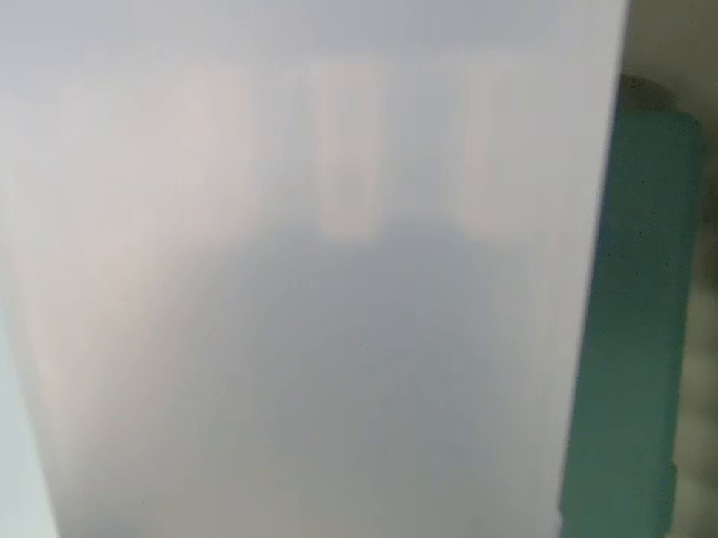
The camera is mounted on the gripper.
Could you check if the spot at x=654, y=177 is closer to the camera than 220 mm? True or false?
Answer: true
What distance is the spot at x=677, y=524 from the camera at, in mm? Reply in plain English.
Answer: It's 148 mm away.
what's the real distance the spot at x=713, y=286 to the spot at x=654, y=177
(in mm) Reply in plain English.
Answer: I'd say 33 mm.
